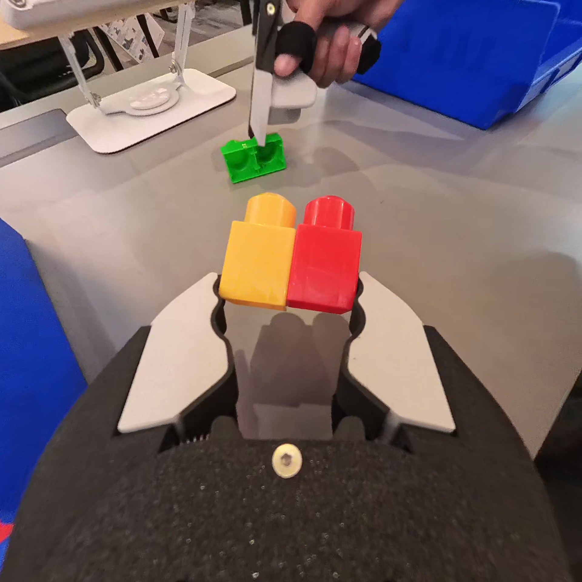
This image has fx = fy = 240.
Looking from the camera, how much further away is the spot at pixel (131, 41) than the spot at pixel (13, 198)? Answer in a sentence.
Answer:
It's 54.1 inches deeper.
what is the distance from camera to the spot at pixel (1, 83) minus the distance to the red block located at (324, 267)
Answer in a sentence.
Answer:
I'd say 36.2 inches.
Of the two, the grey tabletop located at (441, 220) and the yellow block located at (258, 261), which is closest to the camera? Tell me briefly.
Answer:
Going with the yellow block.
